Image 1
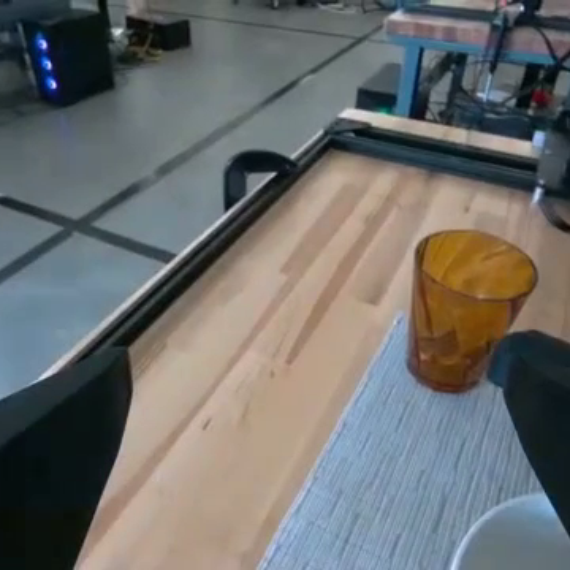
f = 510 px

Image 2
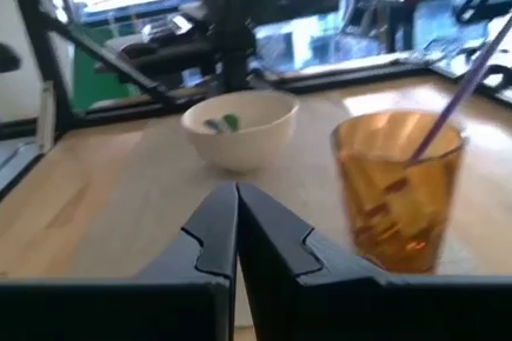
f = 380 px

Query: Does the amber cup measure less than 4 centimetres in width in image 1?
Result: no
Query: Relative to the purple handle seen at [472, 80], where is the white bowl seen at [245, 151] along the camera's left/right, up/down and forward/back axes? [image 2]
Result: 14.2 centimetres left, then 5.9 centimetres down, then 17.8 centimetres forward
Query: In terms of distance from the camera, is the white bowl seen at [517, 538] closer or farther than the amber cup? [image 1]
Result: closer
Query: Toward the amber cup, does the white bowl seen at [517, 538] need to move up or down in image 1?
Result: up
